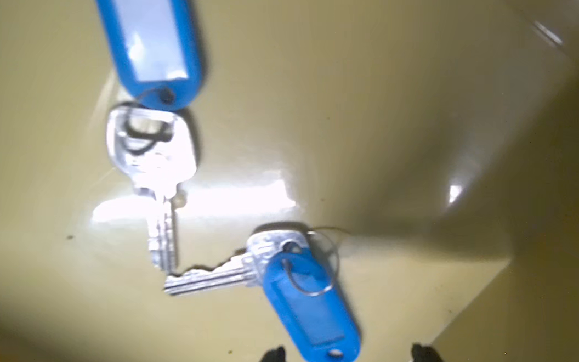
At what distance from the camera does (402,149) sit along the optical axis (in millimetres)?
104

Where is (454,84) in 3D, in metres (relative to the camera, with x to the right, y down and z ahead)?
(0.045, -0.024, 0.093)

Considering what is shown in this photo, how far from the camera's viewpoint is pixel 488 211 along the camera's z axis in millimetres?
106

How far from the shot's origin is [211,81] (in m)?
0.107

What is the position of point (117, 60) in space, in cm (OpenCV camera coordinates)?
(-4.4, -2.9, 10.1)

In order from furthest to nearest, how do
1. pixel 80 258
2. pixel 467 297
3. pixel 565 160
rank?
pixel 80 258, pixel 467 297, pixel 565 160

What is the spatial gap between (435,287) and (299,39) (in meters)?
0.085

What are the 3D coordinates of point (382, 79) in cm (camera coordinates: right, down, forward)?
(2.6, -2.6, 9.7)

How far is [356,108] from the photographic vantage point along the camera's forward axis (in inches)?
4.00

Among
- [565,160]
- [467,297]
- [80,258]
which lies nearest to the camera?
[565,160]

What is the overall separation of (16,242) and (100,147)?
0.048 meters

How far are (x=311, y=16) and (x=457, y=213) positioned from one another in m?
0.069

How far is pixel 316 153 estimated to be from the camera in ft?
0.359

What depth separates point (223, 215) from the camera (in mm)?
124

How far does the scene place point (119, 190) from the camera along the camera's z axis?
0.127 meters

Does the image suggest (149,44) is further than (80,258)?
No

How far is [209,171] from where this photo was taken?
0.118 m

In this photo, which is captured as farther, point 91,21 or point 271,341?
point 271,341

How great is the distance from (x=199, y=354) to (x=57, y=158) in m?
0.081

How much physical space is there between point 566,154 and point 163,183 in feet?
0.388

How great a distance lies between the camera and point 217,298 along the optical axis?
5.45 inches

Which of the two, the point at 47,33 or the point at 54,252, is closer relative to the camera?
the point at 47,33

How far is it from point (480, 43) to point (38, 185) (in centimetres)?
13.9
